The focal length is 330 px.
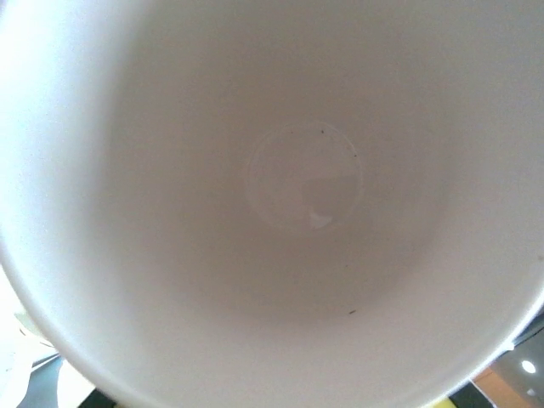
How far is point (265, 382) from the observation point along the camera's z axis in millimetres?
58

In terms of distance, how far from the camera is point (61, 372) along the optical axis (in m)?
0.220
